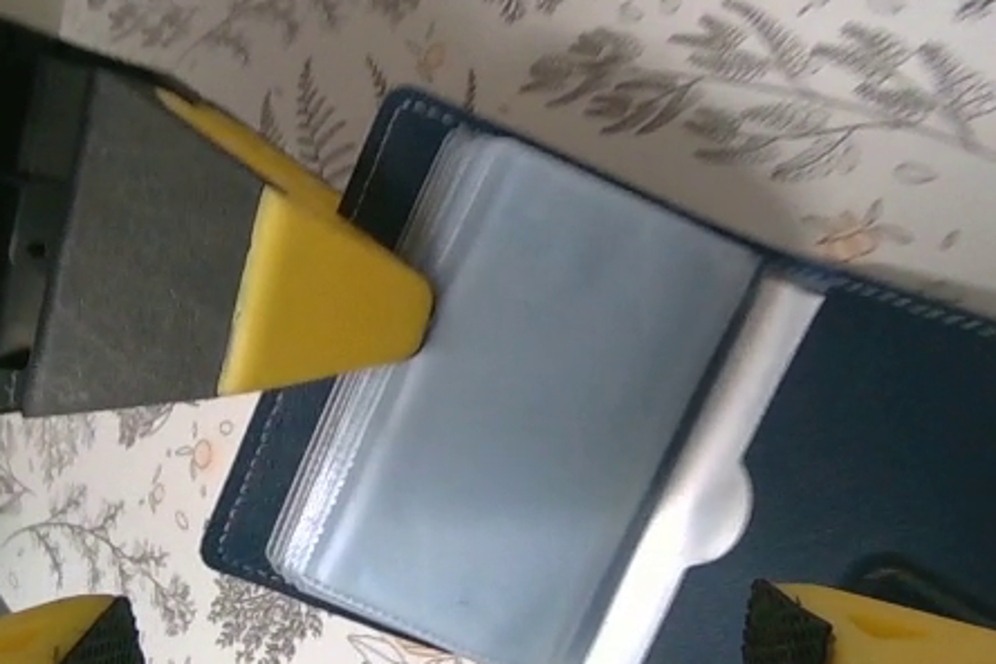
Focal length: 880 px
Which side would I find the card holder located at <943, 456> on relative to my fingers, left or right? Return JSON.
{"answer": "right"}
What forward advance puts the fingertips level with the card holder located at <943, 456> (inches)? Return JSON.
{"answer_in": 2.1}
